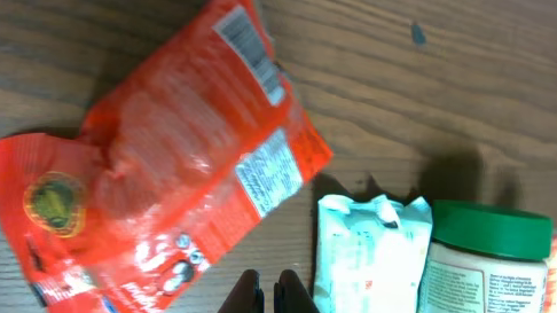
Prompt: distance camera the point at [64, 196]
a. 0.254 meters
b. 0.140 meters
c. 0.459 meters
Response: b.

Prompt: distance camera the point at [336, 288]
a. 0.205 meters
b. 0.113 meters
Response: a.

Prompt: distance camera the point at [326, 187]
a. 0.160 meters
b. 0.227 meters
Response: b.

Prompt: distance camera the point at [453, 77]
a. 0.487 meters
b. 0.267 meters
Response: b.

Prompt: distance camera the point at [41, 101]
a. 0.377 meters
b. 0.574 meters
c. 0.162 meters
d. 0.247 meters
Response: c.

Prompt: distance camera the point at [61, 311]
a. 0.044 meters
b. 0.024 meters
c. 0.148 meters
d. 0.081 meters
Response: c.

